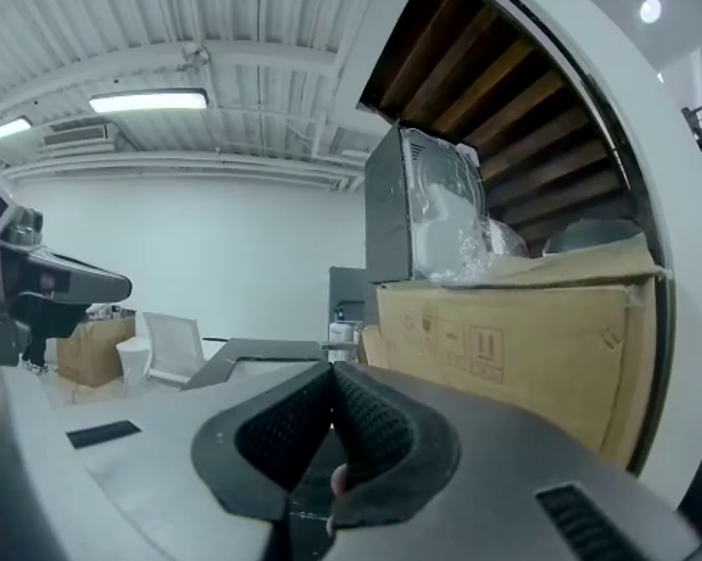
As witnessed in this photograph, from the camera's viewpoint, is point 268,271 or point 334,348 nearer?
point 334,348

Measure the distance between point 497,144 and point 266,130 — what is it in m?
2.284

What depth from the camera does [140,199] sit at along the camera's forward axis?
1.963m

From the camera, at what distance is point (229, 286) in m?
2.338

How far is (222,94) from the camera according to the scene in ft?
4.593

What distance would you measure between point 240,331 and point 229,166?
194.8cm

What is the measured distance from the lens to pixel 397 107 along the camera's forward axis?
4.955 ft

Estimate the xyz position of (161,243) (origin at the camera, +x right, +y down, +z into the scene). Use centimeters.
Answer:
(-230.8, -40.3, 208.0)

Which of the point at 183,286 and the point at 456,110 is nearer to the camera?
the point at 456,110

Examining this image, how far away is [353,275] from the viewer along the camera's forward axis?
102.20 inches

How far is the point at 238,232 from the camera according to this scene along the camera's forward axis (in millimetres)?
2382

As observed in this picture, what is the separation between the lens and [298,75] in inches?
53.08

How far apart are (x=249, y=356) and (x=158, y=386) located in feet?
3.951

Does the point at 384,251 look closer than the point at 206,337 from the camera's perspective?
Yes

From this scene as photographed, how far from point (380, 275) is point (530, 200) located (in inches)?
59.20

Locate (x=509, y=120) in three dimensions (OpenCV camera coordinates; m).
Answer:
(1.067, -1.008, 1.032)

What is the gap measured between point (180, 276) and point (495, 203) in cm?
339.9

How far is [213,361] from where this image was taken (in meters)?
0.612

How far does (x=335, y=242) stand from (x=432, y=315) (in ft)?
8.158

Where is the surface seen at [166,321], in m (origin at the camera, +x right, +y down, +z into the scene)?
(-1.241, 0.309, 1.183)

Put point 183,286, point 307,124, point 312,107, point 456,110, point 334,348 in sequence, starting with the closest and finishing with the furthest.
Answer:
point 334,348, point 456,110, point 312,107, point 307,124, point 183,286

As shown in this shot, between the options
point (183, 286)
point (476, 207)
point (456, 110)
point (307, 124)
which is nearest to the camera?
point (476, 207)

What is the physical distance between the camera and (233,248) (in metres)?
2.364
